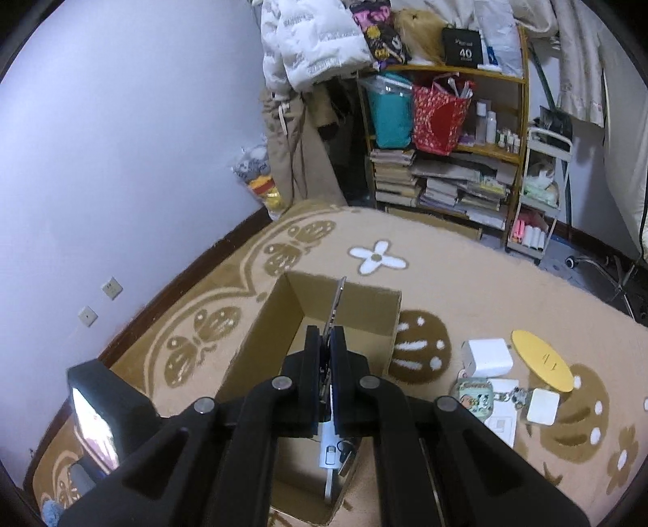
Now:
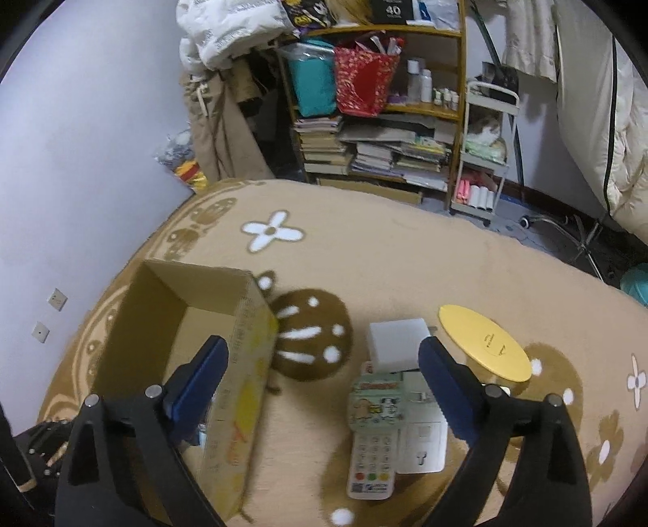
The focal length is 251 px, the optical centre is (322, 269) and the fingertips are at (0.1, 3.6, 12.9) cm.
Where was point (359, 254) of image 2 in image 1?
[453, 284]
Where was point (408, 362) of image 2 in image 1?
[494, 370]
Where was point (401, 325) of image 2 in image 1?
[490, 342]
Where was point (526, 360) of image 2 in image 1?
[570, 376]
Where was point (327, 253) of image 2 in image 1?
[428, 281]
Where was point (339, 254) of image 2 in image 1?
[437, 283]
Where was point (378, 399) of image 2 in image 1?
[476, 395]
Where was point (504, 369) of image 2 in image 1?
[555, 382]
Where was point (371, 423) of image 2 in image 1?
[471, 412]
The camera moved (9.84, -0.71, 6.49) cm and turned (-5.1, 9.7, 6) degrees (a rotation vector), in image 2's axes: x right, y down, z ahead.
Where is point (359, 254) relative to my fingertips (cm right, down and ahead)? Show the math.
Match in image 1: (453, 284)
Lens distortion: too large to triangulate
Estimated depth: about 33.4 cm
Right of the camera = (x - centre x) * depth / focal length = (359 - 322) * 33.4 / 251 = 4.9 cm
Down from the camera = (y - centre y) * depth / focal length = (254 - 269) * 33.4 / 251 = -2.0 cm
From the fingertips = (right, down, depth) - fingertips = (4.9, -2.0, 33.4) - (0.1, 3.6, 12.9) = (4.8, -5.6, 20.5) cm
Is that point where the fingertips would close? no
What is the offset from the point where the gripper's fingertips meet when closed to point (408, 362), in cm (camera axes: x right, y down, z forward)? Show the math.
Match in image 1: (494, 370)
Lens distortion: too large to triangulate
Estimated depth: about 21.6 cm
Right of the camera: about 8.1 cm
Down from the camera: about 8.9 cm
From the fingertips = (right, down, depth) - fingertips = (8.1, 8.9, 21.6) - (0.1, 3.6, 12.9) = (8.0, 5.3, 8.7) cm
Is that point where the fingertips would close? no
